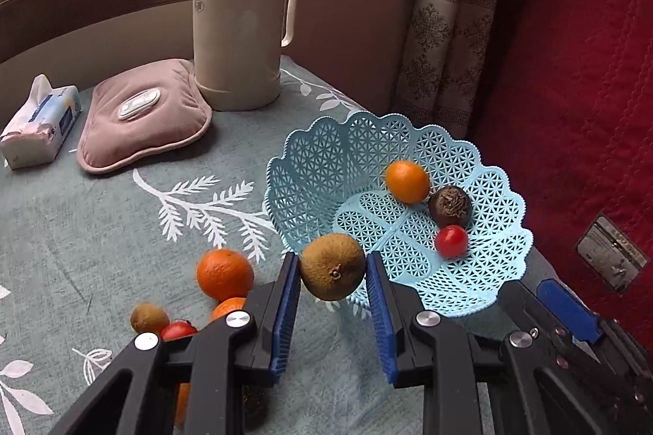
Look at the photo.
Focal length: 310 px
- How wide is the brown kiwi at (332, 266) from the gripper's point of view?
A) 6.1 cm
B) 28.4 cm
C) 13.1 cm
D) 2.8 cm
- D
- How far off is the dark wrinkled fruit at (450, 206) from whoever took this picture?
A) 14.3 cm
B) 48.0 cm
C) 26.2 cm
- C
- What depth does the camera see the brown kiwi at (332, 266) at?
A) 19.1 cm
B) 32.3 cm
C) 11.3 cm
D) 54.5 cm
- C
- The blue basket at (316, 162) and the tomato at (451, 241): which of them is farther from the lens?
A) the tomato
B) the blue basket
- B
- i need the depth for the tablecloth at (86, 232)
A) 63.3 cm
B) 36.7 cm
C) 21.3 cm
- C
